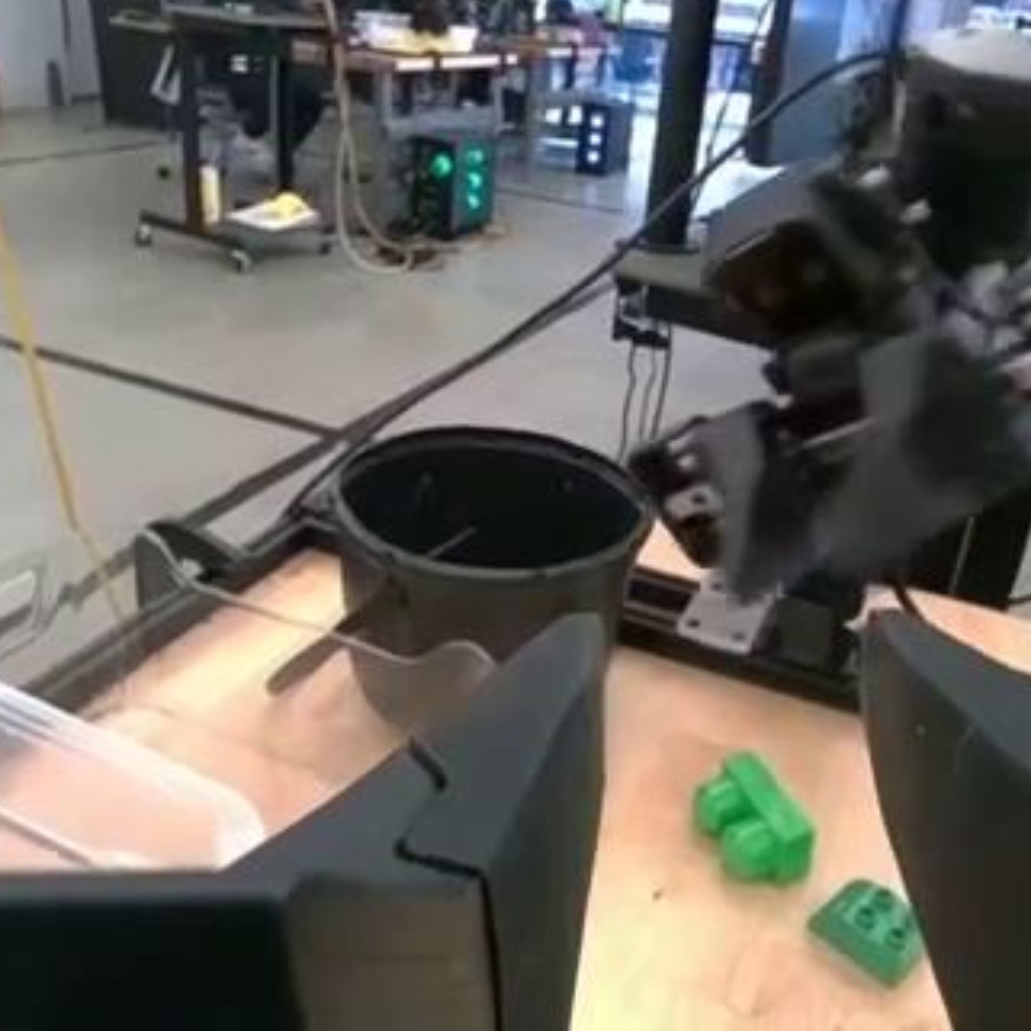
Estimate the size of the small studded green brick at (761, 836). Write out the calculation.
True size ≈ 6.5 cm
Opposite edges: (714, 777), (795, 880)
Apparent size = √((795 - 714)² + (880 - 777)²) = 131 px
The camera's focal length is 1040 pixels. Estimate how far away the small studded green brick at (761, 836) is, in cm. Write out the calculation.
Depth = focal length × true size / apparent size = 1040 × 6.5 / 131 = 51.6 cm
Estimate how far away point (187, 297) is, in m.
3.63
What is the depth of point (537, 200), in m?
5.34
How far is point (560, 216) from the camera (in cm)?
517.3
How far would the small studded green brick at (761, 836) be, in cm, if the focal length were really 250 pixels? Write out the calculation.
Depth = focal length × true size / apparent size = 250 × 6.5 / 131 = 12.4 cm
